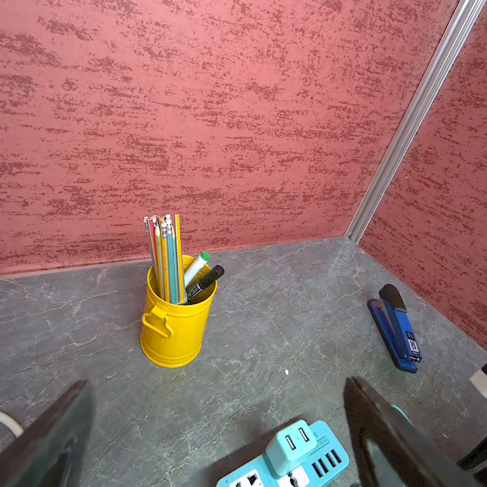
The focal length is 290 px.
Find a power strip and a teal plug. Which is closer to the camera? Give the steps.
Power strip: pixel (327, 461), depth ≈ 32.0 cm
Teal plug: pixel (293, 443), depth ≈ 28.5 cm
Compare the depths: 28.5 < 32.0
Closer: teal plug
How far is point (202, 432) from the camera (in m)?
0.344
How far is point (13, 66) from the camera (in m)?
0.349
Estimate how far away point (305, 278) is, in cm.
63.7
